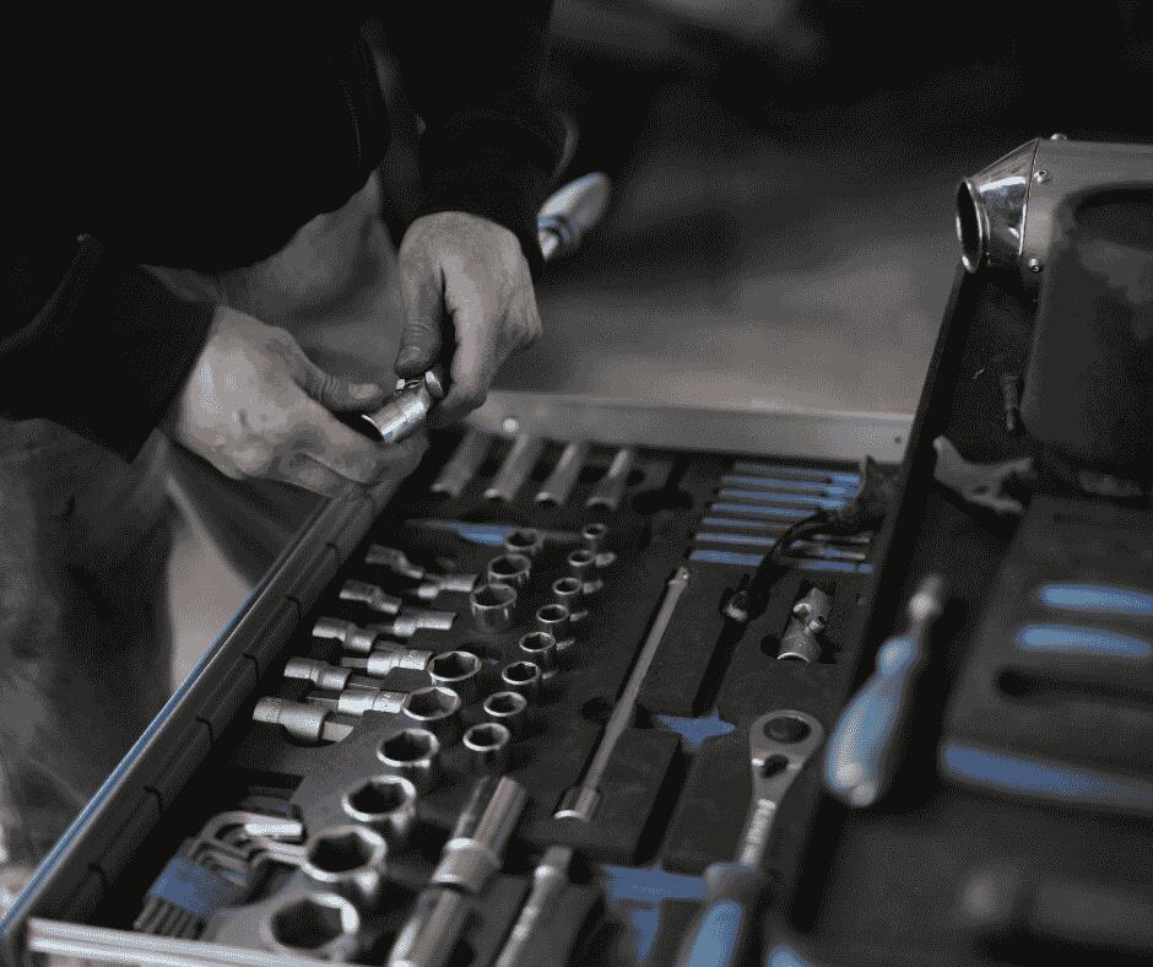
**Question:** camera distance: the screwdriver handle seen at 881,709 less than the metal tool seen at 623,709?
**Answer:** yes

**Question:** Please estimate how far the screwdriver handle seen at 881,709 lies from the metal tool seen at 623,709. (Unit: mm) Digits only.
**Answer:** 260

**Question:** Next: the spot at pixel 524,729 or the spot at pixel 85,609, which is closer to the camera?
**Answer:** spot at pixel 524,729

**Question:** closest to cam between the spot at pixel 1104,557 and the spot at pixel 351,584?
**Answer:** spot at pixel 1104,557

